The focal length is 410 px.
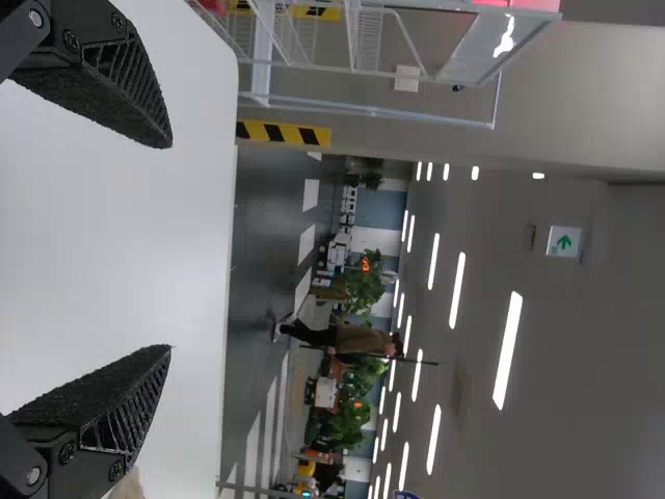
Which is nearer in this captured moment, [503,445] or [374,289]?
[503,445]

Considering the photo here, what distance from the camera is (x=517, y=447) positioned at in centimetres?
379.0

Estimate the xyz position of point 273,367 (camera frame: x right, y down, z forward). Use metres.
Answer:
(-0.802, 1.690, 5.644)

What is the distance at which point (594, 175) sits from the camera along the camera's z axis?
2378 millimetres

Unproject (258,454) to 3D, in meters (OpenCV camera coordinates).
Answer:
(-0.938, 2.672, 5.172)

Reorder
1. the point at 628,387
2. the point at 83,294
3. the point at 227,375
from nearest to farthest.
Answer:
1. the point at 83,294
2. the point at 628,387
3. the point at 227,375

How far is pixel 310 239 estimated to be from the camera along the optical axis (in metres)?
8.138

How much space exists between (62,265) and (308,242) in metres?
7.543

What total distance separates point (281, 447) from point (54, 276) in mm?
7407

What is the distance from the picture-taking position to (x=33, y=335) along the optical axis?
281 mm

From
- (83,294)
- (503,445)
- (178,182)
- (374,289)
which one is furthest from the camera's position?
(374,289)

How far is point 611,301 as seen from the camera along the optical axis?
8.777 feet

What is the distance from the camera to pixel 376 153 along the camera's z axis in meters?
2.428

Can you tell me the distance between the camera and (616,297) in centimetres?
263.2

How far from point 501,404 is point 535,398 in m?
0.695

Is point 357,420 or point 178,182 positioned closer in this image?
point 178,182

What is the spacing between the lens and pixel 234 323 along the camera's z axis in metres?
3.596

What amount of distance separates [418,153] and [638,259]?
1.543 meters

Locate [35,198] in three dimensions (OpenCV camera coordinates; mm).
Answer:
(-197, -32, 268)

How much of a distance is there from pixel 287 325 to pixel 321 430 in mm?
5350

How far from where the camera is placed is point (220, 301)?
26.23 inches

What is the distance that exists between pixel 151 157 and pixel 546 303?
3830 millimetres

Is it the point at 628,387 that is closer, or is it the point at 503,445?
the point at 628,387
